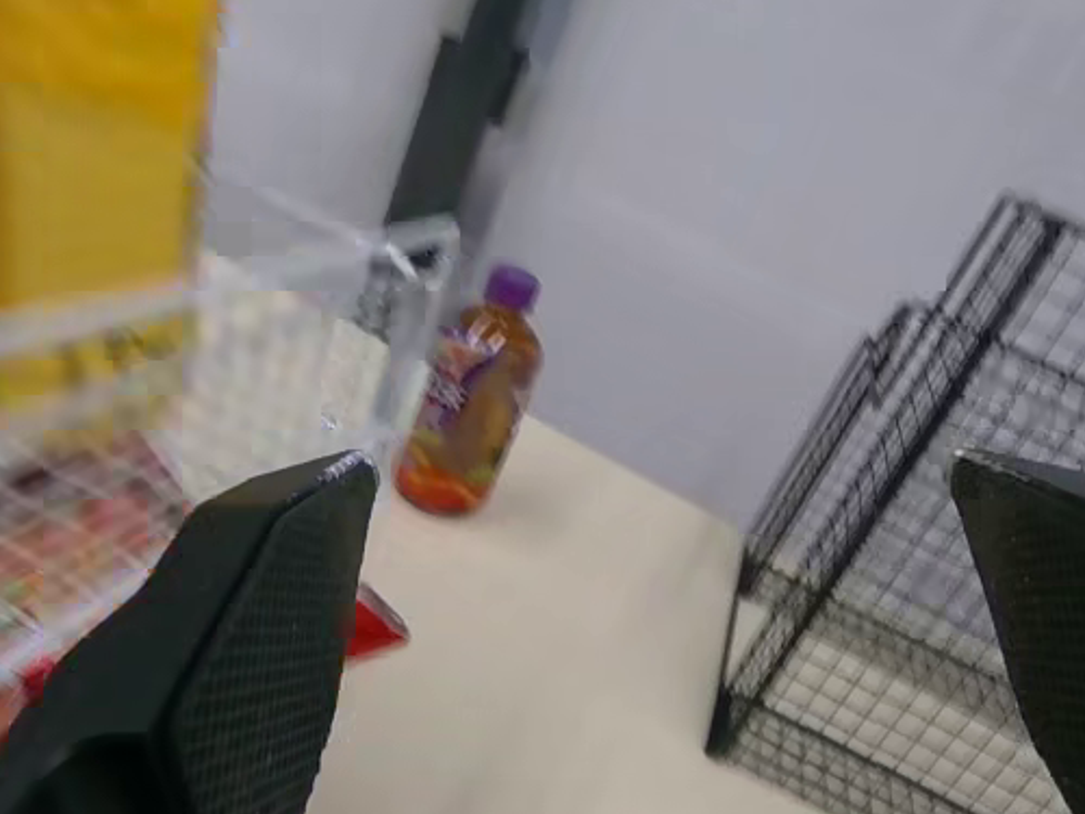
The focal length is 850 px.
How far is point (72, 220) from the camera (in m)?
0.177
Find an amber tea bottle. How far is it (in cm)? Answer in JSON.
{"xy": [484, 367], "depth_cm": 46.1}
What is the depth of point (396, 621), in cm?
27.8
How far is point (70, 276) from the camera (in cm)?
18.2
